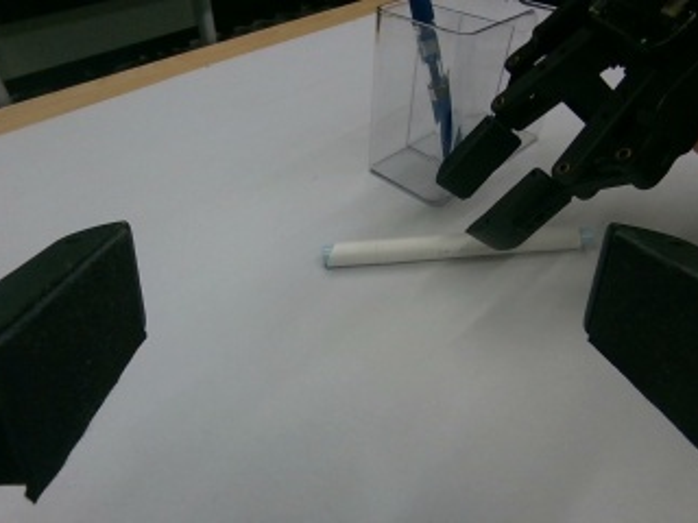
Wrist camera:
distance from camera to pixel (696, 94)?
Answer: 164 mm
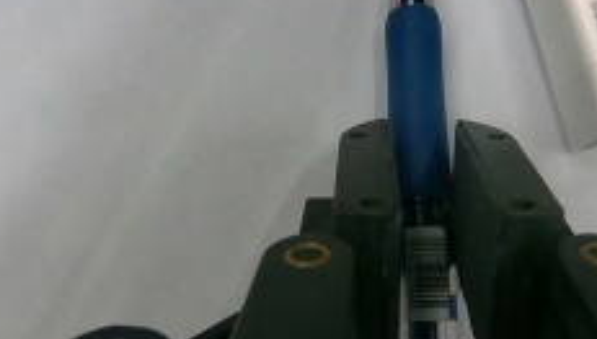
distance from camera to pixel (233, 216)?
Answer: 110 mm
